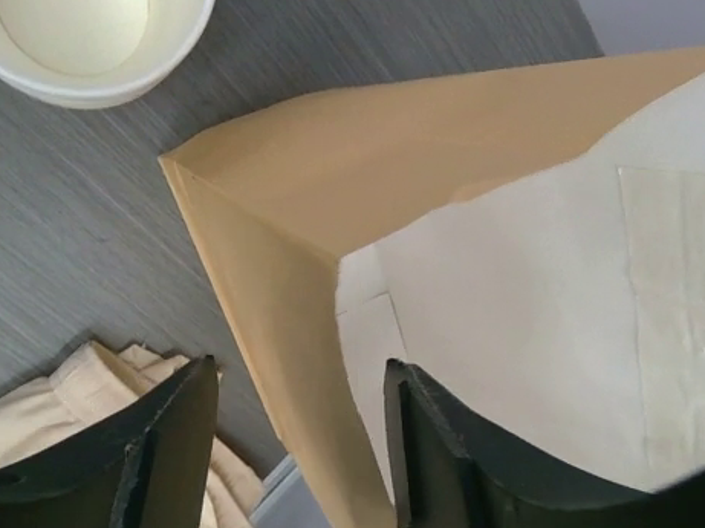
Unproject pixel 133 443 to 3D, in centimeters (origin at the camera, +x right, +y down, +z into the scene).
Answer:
(-3.3, 2.7, 8.7)

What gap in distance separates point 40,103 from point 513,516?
1.091 ft

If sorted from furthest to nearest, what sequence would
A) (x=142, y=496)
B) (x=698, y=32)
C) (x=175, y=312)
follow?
1. (x=698, y=32)
2. (x=175, y=312)
3. (x=142, y=496)

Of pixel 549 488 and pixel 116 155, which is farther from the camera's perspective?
pixel 116 155

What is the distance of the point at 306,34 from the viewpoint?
0.37 meters

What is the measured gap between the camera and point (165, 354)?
0.37 m

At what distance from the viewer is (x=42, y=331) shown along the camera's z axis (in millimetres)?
336

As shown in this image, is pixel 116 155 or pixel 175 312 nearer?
pixel 116 155

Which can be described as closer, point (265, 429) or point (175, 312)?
point (175, 312)

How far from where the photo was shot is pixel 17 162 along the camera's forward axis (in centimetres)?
31.5

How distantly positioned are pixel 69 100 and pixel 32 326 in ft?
0.61

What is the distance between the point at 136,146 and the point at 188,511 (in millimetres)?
273

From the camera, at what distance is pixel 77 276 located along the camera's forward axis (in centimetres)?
33.9

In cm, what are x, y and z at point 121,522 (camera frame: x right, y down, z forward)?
(-2.9, 3.3, 7.2)

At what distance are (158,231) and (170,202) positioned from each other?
0.062ft

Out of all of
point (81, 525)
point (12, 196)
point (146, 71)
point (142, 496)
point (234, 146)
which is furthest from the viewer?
point (12, 196)

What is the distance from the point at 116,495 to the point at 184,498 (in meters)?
0.04

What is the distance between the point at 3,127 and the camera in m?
0.31

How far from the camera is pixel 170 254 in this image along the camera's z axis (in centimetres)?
36.1

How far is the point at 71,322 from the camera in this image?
1.125 feet

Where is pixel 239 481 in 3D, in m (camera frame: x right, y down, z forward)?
(-0.076, 0.146, 0.390)

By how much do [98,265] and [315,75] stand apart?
17.6cm

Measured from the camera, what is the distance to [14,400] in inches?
12.68
